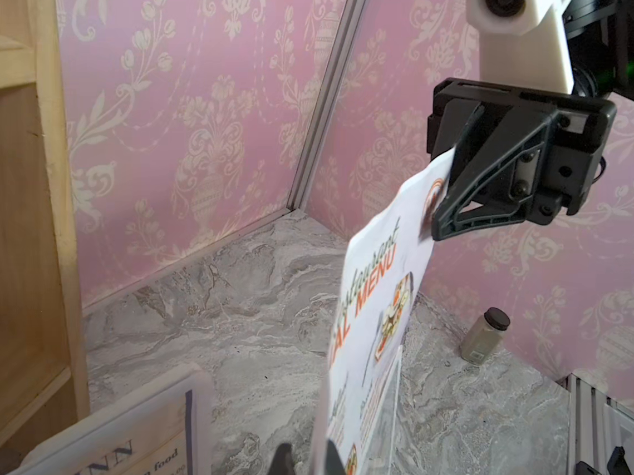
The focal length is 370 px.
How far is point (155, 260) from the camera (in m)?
0.684
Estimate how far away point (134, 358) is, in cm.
54.3
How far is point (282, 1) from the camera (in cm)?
62.1
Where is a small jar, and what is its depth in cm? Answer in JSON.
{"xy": [483, 338], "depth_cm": 69.7}
